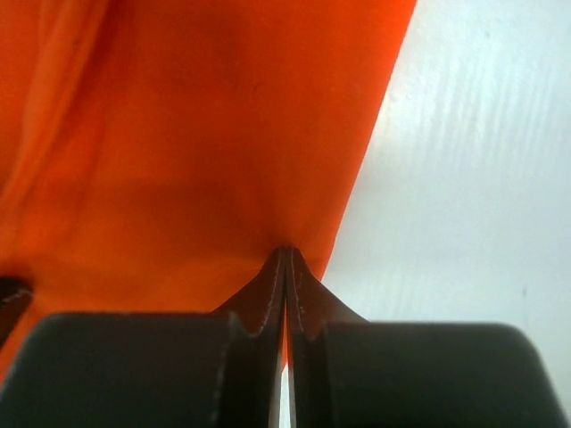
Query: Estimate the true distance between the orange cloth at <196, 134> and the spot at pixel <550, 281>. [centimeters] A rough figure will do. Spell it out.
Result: Nineteen centimetres.
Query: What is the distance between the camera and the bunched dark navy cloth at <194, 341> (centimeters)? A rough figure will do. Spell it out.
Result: Not in the image.
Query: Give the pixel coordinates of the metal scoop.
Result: No metal scoop in view.
